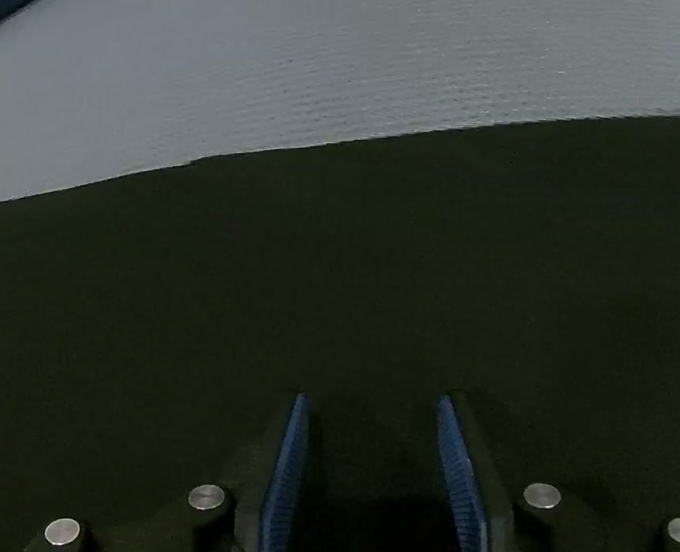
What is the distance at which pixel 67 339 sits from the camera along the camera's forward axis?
167mm

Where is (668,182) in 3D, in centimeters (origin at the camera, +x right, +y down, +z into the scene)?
(10.8, -3.1, 13.3)

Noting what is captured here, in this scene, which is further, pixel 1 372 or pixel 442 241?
pixel 1 372

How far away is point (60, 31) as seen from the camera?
1.145 feet

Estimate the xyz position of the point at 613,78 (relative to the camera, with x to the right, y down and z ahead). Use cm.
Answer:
(11.2, -8.3, 16.8)

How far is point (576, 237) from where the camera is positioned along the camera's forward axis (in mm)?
132

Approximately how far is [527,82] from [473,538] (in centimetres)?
17.1

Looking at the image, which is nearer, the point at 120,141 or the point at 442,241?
the point at 442,241

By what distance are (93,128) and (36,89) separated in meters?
0.125

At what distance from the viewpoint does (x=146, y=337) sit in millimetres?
157

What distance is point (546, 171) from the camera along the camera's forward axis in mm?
145

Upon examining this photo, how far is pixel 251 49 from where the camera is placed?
235mm

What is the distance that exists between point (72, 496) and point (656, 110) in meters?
0.260

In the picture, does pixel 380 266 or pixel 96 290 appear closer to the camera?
pixel 380 266

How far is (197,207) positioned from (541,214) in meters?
0.120

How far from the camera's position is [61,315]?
0.174m

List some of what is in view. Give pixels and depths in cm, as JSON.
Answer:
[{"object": "mat", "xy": [415, 17], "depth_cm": 21.4}, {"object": "pants", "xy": [415, 279], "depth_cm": 13.9}]

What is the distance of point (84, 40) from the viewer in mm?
316
